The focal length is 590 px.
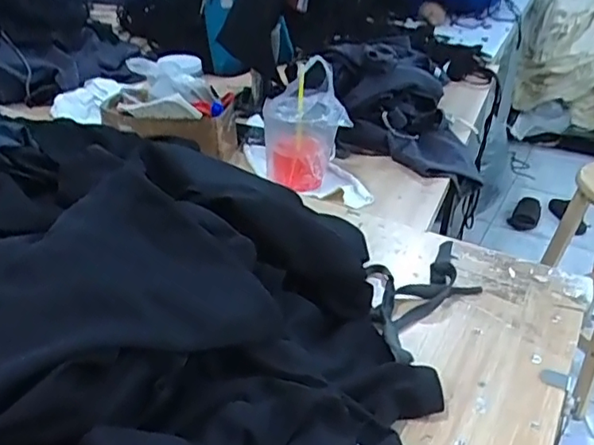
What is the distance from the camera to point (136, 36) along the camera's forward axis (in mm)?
1690

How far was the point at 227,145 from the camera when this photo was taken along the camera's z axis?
1072mm

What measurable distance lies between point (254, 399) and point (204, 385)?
4.1 centimetres

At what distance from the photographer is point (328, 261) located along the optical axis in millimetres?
623

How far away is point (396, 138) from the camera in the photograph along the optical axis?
1137 millimetres

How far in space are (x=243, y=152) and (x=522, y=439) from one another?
0.72 m

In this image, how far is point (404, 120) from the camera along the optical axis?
3.734ft

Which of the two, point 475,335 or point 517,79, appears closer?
point 475,335

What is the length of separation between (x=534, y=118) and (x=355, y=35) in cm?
128.1

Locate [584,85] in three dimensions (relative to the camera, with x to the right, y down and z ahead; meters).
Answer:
(1.084, -0.517, 2.241)

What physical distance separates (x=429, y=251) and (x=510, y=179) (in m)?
1.69

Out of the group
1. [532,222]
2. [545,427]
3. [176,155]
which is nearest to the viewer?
[545,427]

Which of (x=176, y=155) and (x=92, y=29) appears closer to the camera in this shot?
(x=176, y=155)

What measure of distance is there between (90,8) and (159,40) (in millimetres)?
439

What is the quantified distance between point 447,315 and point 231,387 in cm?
31.3

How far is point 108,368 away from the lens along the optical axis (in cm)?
36.4

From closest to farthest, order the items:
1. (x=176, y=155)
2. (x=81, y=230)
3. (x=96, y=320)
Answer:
(x=96, y=320)
(x=81, y=230)
(x=176, y=155)

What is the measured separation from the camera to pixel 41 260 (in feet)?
1.26

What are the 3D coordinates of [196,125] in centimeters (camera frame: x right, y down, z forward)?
(-17.0, -16.4, 100.8)

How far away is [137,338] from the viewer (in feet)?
1.25

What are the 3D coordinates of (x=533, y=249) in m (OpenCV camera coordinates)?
(0.858, 0.100, 2.162)

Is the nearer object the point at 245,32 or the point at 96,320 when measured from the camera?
the point at 96,320

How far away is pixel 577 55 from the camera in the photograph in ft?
6.63
